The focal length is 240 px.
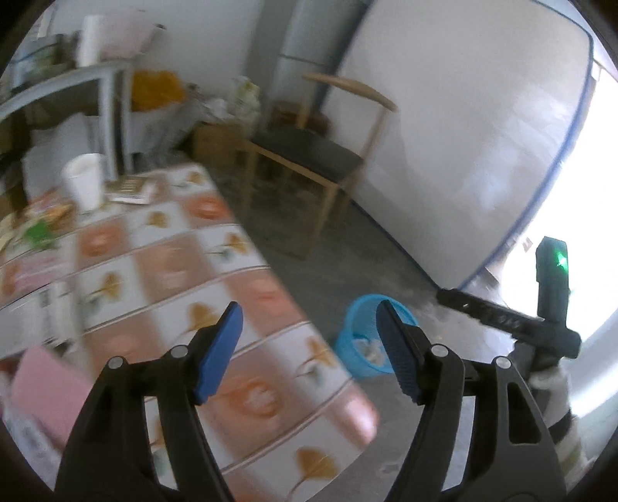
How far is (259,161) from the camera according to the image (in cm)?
153.4

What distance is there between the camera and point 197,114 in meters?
1.058

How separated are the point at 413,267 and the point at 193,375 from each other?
49.37 inches

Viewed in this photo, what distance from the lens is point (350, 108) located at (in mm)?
1331

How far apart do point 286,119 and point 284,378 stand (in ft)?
4.028

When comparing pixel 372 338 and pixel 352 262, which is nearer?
pixel 372 338

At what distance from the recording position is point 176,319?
21.1cm

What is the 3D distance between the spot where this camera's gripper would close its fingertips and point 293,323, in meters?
0.141

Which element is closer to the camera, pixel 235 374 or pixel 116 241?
pixel 235 374

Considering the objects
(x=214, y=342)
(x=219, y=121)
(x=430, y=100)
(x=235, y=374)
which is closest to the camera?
(x=214, y=342)

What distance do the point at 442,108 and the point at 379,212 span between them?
69.7 centimetres

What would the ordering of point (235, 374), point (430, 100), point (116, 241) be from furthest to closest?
point (430, 100) > point (116, 241) > point (235, 374)

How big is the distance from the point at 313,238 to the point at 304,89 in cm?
123.0

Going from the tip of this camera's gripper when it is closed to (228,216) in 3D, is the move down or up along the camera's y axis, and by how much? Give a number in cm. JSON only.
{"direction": "up", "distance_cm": 8.2}

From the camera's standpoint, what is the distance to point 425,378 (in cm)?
6.6

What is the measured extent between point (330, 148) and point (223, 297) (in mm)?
824

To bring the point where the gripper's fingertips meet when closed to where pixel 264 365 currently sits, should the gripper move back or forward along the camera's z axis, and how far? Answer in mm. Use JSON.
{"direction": "forward", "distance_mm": 75}

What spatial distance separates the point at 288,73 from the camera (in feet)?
4.286

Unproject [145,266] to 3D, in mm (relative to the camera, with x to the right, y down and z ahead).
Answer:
(-205, 25, 243)

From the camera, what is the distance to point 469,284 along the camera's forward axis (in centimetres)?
98.8

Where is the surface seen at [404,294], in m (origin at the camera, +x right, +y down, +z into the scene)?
(0.425, 0.217, 1.008)

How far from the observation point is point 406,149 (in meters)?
1.109

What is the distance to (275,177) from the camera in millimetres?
1379

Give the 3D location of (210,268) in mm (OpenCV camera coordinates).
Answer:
(-123, 27, 273)

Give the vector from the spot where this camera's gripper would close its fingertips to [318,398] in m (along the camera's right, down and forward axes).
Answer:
(0.008, 0.111, 0.063)

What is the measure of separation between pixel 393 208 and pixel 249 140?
0.843 metres

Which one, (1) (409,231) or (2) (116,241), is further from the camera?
(1) (409,231)
